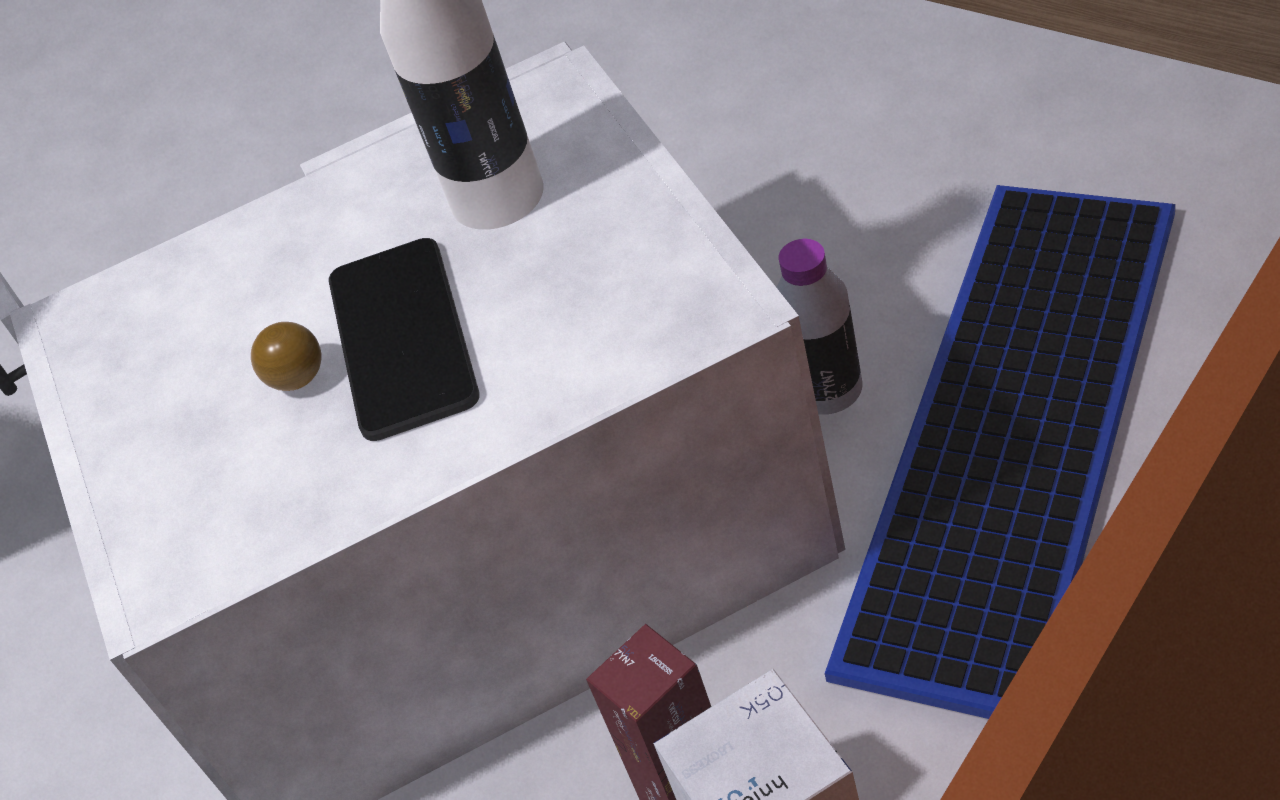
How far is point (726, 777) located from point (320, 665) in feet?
0.871

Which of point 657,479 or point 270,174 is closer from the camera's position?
point 657,479

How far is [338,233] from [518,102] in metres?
0.149

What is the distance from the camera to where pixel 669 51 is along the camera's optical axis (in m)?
1.478

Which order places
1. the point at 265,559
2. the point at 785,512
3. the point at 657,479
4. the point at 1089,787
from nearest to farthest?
the point at 1089,787
the point at 265,559
the point at 657,479
the point at 785,512

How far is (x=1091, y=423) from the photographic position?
3.638ft

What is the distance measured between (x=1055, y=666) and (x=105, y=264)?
3.663ft

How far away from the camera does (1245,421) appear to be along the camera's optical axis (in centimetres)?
57.2

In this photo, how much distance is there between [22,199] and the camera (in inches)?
60.39

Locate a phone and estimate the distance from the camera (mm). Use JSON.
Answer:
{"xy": [402, 340], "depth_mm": 978}

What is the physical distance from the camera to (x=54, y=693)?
1.164m

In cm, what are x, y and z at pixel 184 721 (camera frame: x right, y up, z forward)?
(-25.0, -17.7, 93.3)

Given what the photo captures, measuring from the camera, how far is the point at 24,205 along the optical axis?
152.7 centimetres

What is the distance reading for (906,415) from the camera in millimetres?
1167

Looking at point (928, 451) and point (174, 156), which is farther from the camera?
point (174, 156)

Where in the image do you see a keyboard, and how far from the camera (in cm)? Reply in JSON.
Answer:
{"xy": [1005, 450], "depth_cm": 110.9}

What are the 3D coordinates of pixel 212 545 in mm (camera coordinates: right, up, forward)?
(-231, -79, 918)

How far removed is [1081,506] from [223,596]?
531mm

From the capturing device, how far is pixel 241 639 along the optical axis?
0.910 metres
